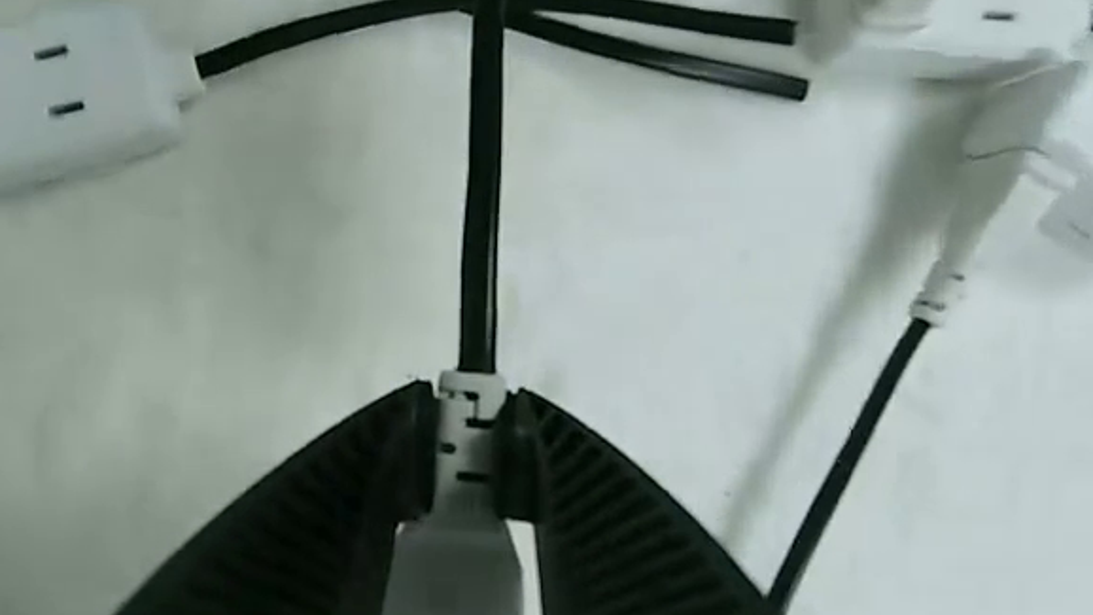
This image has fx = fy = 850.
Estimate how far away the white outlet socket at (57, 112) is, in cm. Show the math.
Physical span ≈ 3.4 cm
Edges: (31, 19), (75, 174)
Span in pixels = √((75 - 31)² + (174 - 19)²) = 161 px
Distance = focal length × physical span / span in pixels = 850 × 3.4 / 161 = 18.0 cm
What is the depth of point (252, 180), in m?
0.193
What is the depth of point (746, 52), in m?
0.198
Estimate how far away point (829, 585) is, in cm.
19.4
